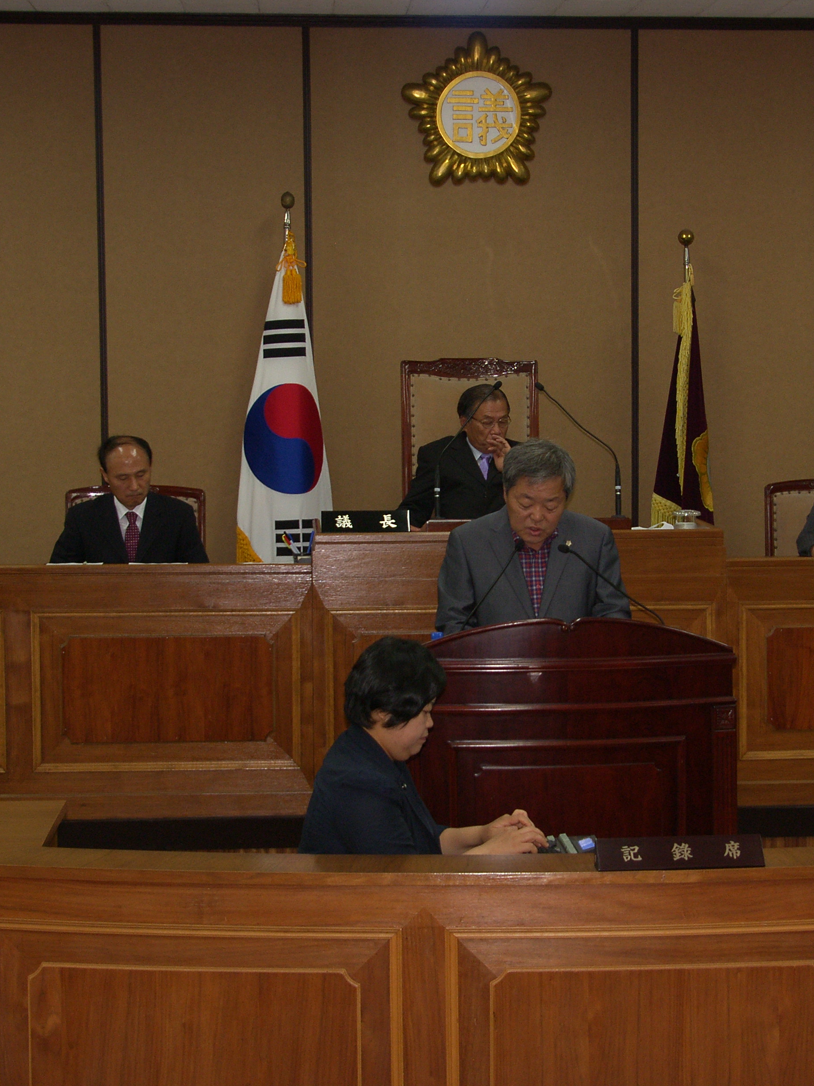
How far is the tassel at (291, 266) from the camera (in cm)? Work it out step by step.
Opposite edges: (290, 229), (290, 304)
Actual size ≈ 26.4 cm
Size in the image = 304 - 229 = 75 px
Focal length ≈ 2510 px
Distance from the camera = focal length × actual size / size in the image = 2510 × 26.4 / 75 = 883.5 cm
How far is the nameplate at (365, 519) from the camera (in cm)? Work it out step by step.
Opposite edges: (320, 522), (409, 520)
Actual size ≈ 27.5 cm
Size in the image = √((409 - 320)² + (522 - 520)²) = 89 px
Distance from the camera = focal length × actual size / size in the image = 2510 × 27.5 / 89 = 775.6 cm
